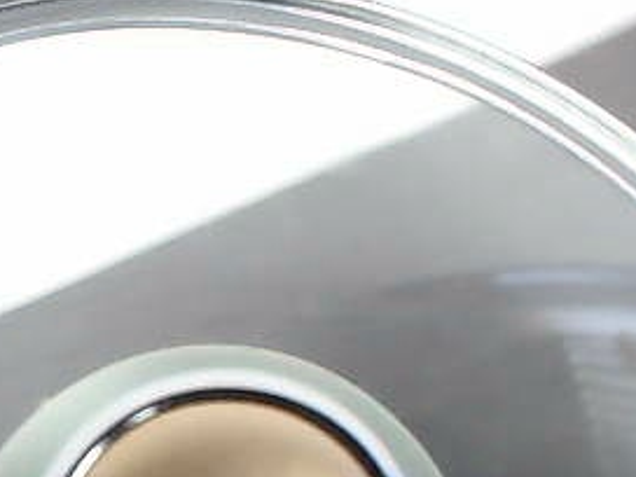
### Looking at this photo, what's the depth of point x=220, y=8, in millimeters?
201 millimeters

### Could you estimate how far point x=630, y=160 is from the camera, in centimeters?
19.8 centimeters

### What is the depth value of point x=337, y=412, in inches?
4.5 inches

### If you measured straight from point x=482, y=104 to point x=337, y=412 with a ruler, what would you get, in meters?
0.104 meters

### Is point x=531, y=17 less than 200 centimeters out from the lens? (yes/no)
yes

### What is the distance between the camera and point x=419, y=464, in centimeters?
12.6 centimeters

